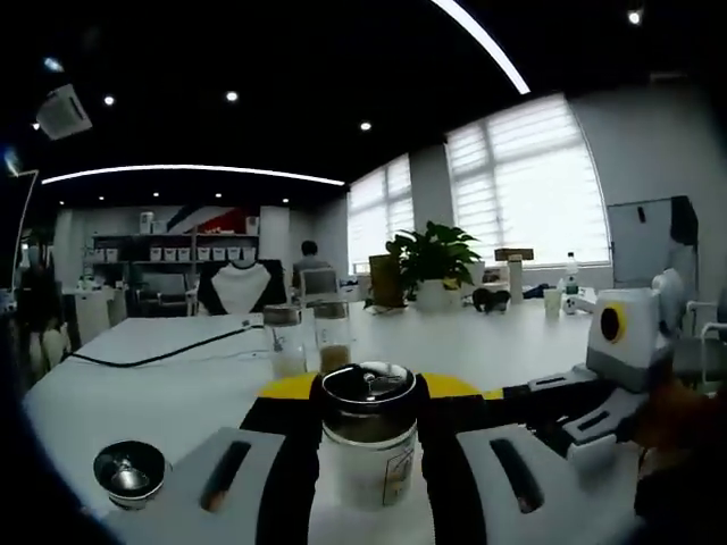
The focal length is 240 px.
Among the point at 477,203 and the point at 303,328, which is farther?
the point at 477,203

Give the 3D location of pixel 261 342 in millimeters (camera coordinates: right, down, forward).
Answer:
(-265, 175, 518)

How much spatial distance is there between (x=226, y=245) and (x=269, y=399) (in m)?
5.124

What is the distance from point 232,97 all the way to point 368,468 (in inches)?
102.92

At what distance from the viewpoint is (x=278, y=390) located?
84 millimetres

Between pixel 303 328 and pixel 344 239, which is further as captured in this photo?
pixel 344 239

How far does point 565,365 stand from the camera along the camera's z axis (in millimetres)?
269

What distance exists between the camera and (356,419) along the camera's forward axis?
8.1 centimetres

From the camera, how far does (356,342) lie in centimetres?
54.7

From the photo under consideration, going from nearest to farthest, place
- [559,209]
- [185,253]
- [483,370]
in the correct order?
[483,370]
[559,209]
[185,253]

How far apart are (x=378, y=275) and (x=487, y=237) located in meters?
1.729

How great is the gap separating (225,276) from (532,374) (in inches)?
48.97

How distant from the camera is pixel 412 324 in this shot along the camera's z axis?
0.726 m

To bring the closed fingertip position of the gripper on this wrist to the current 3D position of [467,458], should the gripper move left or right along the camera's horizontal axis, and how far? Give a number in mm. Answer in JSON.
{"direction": "right", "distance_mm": 27}

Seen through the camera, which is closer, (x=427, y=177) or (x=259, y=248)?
(x=427, y=177)

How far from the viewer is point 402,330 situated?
0.644 meters

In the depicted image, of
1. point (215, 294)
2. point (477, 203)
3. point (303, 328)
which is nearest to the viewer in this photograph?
point (303, 328)

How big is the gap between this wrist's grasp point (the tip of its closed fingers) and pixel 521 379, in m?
0.284

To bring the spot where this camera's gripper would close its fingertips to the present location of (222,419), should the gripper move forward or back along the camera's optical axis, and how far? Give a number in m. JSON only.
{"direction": "forward", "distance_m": 0.068}

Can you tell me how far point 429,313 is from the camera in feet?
2.896

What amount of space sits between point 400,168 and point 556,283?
2.648m

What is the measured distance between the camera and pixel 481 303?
83.7 centimetres

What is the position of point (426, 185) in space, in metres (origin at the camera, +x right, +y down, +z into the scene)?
(0.724, -1.105, 2.937)

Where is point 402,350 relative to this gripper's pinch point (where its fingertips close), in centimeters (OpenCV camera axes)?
(6.8, 11.6, 35.0)

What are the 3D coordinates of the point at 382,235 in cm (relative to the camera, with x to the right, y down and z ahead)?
(17.4, -54.3, 374.4)

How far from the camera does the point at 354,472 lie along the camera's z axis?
8.1 cm

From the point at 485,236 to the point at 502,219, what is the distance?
27.2cm
